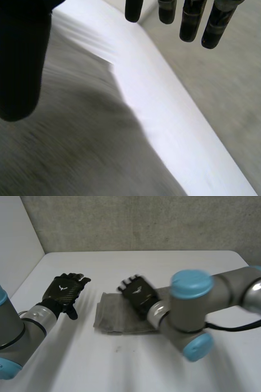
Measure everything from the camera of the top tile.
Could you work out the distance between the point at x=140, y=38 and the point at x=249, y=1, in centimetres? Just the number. 36.4
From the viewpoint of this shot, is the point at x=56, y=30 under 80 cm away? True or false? true
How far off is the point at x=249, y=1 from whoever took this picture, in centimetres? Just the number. 59.0
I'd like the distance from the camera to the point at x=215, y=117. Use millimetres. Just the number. 615
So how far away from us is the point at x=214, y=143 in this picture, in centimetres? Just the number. 52.9
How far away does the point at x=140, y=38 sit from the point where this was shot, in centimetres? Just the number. 71.1
